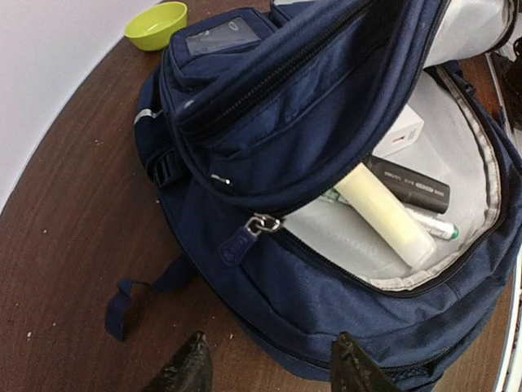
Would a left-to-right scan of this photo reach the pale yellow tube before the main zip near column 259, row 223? No
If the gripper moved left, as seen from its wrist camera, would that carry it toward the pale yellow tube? No
